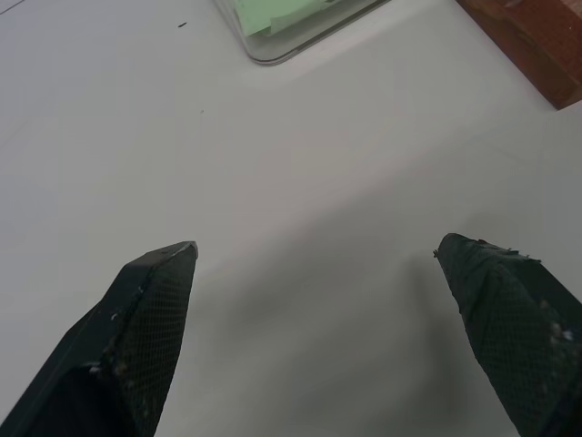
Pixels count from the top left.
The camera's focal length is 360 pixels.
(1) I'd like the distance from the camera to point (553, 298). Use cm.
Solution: Close to 6.3 cm.
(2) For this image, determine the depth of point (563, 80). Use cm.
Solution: It's roughly 12.7 cm from the lens.
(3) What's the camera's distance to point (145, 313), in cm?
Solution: Point (145, 313) sits about 6.7 cm away.
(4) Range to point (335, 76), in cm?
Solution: I'd estimate 16.9 cm.
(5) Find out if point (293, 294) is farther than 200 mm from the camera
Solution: no
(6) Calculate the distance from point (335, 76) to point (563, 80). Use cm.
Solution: 9.0 cm
